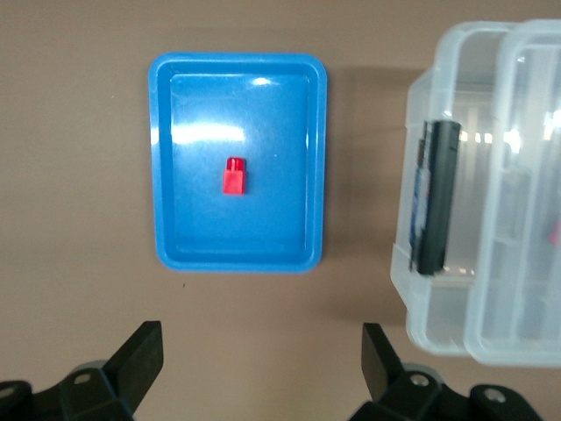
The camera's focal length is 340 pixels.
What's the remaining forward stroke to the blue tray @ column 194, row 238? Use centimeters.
40.0

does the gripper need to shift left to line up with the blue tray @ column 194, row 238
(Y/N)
Y

